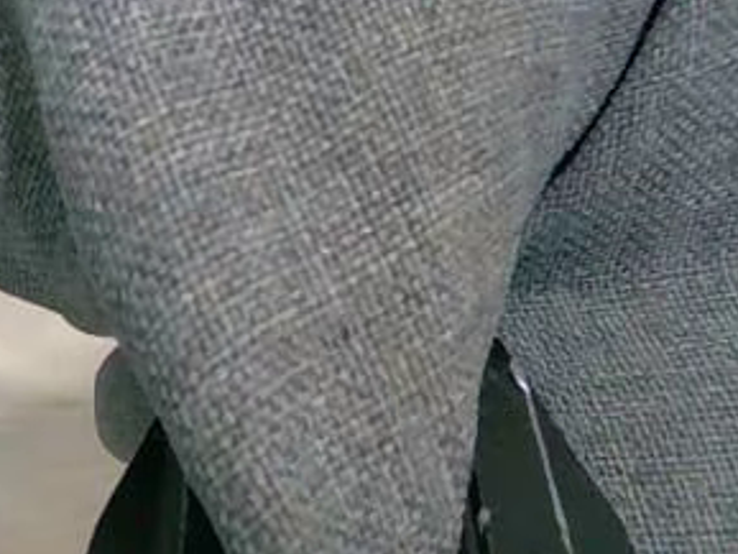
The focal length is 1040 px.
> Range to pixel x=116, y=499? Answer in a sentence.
In this image, the depth of pixel x=116, y=499 is roughly 6.9 centimetres.
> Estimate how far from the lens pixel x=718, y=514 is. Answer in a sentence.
The depth of pixel x=718, y=514 is 9.7 centimetres.
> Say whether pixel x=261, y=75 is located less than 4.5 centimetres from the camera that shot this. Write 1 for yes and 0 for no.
0
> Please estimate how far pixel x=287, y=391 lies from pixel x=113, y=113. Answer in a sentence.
The straight-line distance between pixel x=287, y=391 and pixel x=113, y=113 is 2.1 centimetres.
